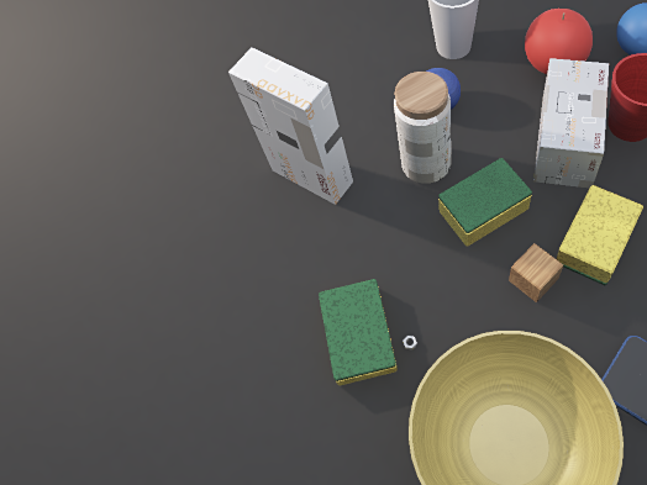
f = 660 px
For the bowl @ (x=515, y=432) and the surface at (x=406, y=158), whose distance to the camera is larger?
The surface at (x=406, y=158).
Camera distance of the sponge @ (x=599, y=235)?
68.0 cm.
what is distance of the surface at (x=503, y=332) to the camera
61.9 cm.
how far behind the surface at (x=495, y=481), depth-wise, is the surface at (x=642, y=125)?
10.2 cm.
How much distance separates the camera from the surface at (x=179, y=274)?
79.1 cm.
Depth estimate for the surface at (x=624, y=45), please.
79.2 cm.
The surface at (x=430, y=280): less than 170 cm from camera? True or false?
True.
